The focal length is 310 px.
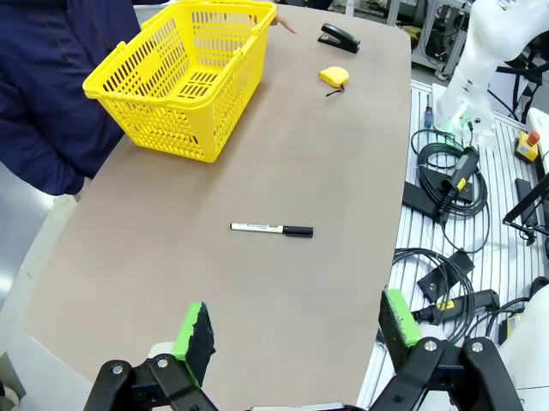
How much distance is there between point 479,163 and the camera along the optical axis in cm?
76.1

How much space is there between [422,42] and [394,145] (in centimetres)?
193.4

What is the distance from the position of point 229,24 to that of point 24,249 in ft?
5.801

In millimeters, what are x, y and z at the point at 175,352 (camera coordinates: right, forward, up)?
(-35, 99, -52)

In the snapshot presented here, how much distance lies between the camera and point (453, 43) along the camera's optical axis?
1.903 metres

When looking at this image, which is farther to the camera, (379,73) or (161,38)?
(379,73)

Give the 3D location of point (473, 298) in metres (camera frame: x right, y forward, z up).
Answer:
(0.425, 0.543, -0.192)

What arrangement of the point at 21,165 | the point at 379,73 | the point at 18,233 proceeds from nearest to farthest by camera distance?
the point at 21,165
the point at 379,73
the point at 18,233

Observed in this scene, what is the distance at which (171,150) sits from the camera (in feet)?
1.857

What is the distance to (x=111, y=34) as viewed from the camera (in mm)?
601

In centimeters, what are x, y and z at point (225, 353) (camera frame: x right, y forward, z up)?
(-6.9, 41.8, -21.3)

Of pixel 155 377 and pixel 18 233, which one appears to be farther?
pixel 18 233

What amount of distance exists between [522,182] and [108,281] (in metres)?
1.071

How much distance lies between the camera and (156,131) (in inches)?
20.12

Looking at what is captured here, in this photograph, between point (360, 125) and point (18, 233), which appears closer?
point (360, 125)

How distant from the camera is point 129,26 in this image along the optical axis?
652 millimetres

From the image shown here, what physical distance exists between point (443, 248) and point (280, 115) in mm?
481

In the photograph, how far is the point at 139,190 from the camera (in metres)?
0.557

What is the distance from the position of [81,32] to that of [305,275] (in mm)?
693

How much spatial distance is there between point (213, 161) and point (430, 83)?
210.9 cm

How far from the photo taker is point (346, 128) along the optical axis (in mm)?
626

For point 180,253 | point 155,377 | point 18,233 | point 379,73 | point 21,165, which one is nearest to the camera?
point 155,377

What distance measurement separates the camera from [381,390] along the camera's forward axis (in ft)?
1.639
